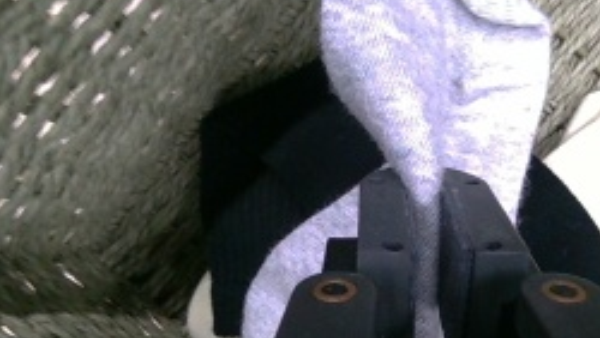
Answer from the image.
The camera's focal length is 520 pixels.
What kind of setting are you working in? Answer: Inside or beside something woven
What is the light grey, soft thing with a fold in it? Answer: A piece of fabric
What depth does the camera see the point @ [270, 178] at, in inches? Number only. Answer: 7.1
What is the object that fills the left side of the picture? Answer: It is a grey-green woven surface that looks like the side of a basket.
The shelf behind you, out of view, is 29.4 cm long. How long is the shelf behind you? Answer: The shelf behind you is 29.4 cm long.
Distance of point [303, 20] from the lens, in inches? Number only. Answer: 8.2
